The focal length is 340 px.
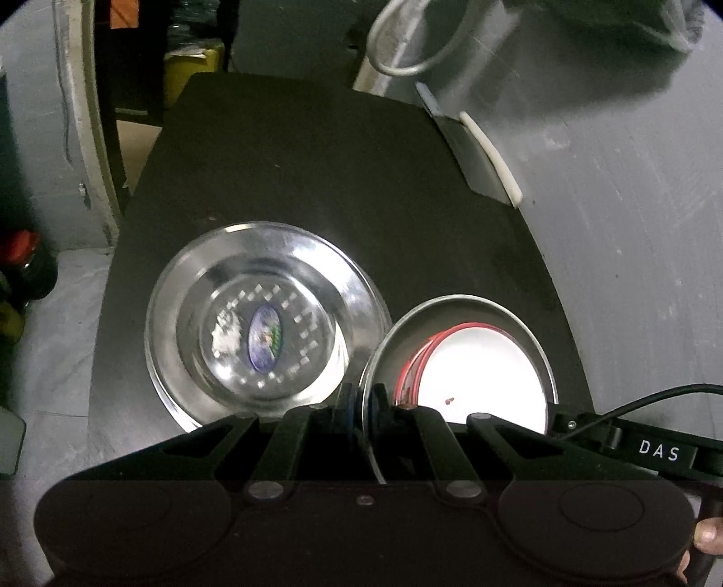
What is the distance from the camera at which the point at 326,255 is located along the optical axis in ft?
0.81

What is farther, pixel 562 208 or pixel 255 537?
pixel 562 208

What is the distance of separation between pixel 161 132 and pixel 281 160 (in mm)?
151

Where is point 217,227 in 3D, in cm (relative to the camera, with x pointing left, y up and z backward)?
(12.7, 6.9, -26.2)

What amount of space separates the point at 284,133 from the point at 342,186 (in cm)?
10.5

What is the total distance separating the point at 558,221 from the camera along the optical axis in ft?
1.27

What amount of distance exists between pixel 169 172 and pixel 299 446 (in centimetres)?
31.1

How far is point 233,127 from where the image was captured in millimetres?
327

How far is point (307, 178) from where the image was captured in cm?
32.5

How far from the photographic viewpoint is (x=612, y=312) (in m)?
0.31

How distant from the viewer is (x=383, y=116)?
44.1 cm

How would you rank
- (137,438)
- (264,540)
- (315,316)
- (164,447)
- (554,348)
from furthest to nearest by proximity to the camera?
1. (554,348)
2. (315,316)
3. (137,438)
4. (164,447)
5. (264,540)

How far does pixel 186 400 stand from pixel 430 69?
774 mm

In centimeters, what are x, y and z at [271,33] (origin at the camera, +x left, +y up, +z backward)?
(29.0, 84.6, -74.8)

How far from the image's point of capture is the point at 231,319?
0.711 ft

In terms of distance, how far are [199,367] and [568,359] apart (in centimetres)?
37.6

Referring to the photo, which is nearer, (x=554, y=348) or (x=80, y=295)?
(x=554, y=348)

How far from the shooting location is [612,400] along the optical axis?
0.997 feet

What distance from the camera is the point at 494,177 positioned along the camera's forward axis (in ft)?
1.52

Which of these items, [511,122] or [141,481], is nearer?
[141,481]

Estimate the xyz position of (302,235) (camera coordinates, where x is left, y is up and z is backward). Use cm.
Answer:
(4.7, 5.4, -24.3)

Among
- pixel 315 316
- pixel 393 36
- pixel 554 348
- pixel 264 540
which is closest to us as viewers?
pixel 264 540

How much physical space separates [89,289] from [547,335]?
1246mm
